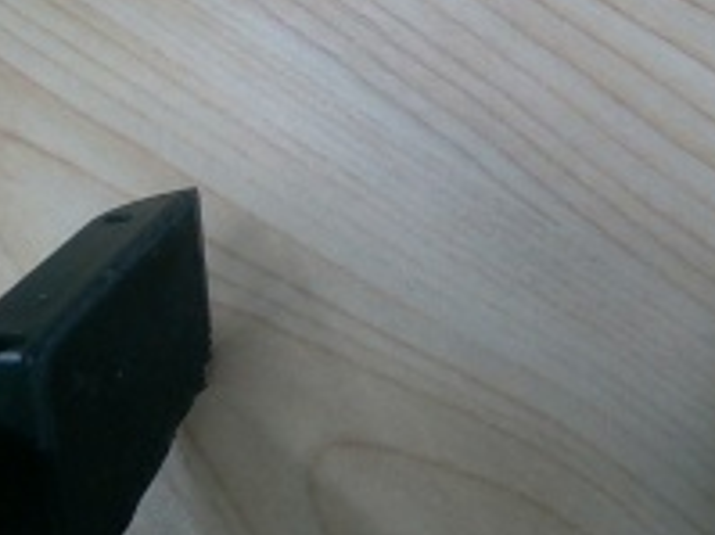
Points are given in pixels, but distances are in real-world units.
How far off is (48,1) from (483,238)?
87 mm

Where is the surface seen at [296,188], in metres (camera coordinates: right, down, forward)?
(-0.009, -0.012, 0.119)

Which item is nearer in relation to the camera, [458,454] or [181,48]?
[458,454]

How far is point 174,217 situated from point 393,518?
1.86 inches

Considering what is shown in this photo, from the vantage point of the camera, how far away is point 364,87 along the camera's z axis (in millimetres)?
124

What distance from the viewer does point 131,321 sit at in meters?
0.078

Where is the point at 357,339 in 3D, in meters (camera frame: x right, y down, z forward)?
(0.000, 0.010, 0.110)

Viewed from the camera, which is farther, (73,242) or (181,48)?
(181,48)

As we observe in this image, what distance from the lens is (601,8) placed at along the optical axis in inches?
4.92

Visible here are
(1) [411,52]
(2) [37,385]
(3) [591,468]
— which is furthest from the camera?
(1) [411,52]

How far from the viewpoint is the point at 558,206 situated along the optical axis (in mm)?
113

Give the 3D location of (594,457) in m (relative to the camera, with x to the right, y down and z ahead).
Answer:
(0.031, 0.025, 0.102)

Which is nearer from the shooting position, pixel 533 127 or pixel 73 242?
pixel 73 242

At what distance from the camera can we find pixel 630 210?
0.366 feet

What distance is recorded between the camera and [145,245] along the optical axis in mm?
82

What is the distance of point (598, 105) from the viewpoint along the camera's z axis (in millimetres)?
118

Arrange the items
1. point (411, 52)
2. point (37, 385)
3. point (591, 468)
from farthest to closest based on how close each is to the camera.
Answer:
point (411, 52) > point (591, 468) > point (37, 385)

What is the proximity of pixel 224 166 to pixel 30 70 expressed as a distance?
4.0 centimetres

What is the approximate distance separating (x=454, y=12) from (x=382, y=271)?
0.155 ft

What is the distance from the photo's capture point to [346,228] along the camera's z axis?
0.116 meters

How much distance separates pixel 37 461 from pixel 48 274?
0.018 m

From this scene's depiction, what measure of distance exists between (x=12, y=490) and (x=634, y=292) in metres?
0.079

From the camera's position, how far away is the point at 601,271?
0.358 feet
